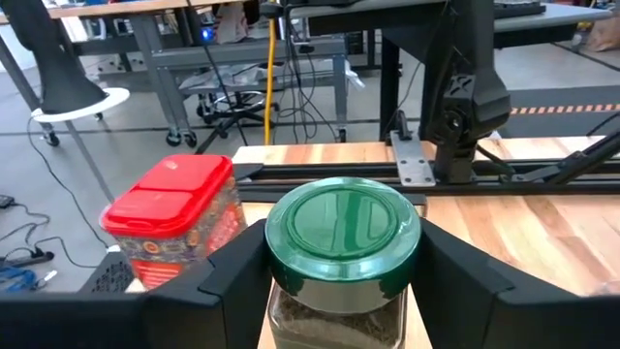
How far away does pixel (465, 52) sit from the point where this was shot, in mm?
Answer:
About 394 mm.
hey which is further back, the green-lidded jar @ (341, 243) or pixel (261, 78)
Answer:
Pixel (261, 78).
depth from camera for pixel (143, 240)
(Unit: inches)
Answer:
About 5.9 in.
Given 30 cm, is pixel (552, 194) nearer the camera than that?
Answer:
No.
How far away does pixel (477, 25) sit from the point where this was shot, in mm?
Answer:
About 376 mm.
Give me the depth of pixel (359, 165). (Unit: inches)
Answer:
About 21.8 in.
